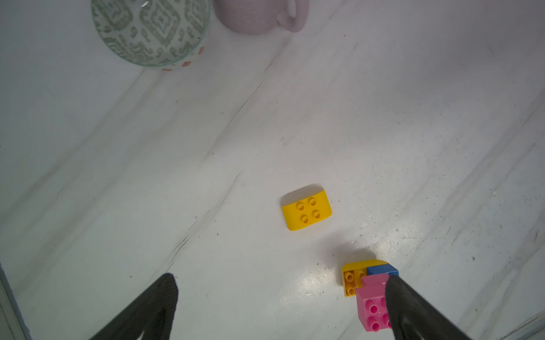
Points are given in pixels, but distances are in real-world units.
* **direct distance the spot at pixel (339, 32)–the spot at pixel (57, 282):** 0.461 metres
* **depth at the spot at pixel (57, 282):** 0.251 metres
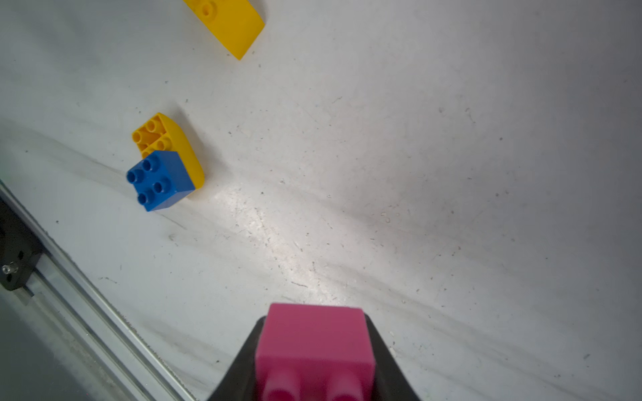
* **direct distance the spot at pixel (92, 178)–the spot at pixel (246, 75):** 0.181 metres
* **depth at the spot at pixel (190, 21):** 0.180 metres
